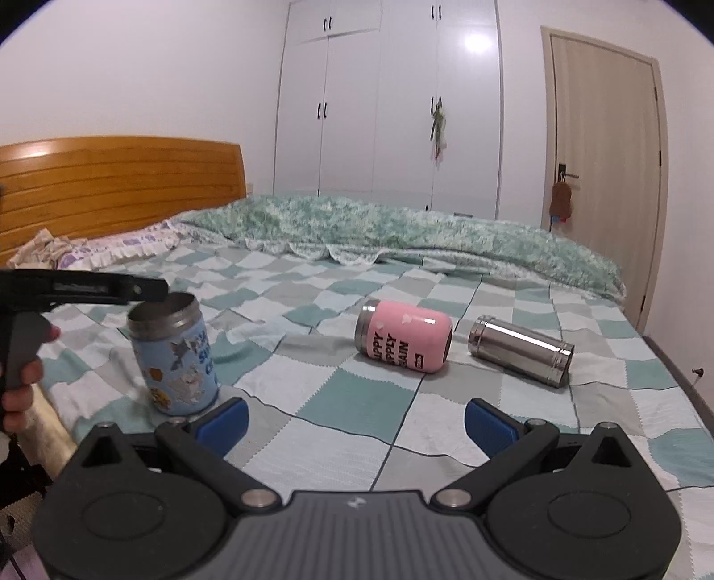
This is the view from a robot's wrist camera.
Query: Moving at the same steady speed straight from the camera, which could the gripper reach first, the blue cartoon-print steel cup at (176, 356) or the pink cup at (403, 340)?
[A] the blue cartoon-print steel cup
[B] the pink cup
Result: [A] the blue cartoon-print steel cup
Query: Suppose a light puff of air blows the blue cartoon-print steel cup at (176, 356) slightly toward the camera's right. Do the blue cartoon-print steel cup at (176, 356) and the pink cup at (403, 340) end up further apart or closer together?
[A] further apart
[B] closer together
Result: [B] closer together
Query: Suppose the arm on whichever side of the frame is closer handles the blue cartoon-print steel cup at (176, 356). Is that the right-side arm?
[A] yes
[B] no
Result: [B] no
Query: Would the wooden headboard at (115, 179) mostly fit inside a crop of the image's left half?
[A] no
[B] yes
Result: [B] yes
